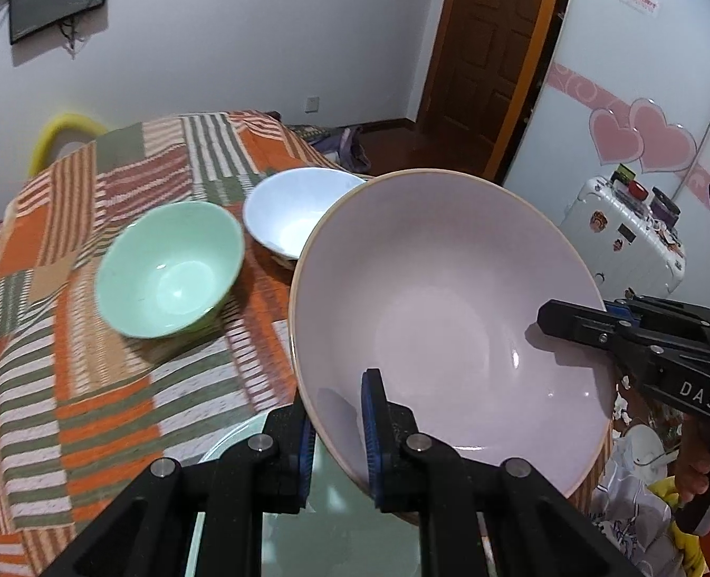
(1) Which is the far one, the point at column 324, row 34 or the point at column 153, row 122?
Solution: the point at column 324, row 34
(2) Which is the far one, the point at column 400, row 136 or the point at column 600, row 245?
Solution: the point at column 400, row 136
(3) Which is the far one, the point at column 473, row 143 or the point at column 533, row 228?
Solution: the point at column 473, row 143
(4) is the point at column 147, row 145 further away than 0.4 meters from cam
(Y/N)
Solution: Y
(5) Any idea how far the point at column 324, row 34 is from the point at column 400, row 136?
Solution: 0.954 meters
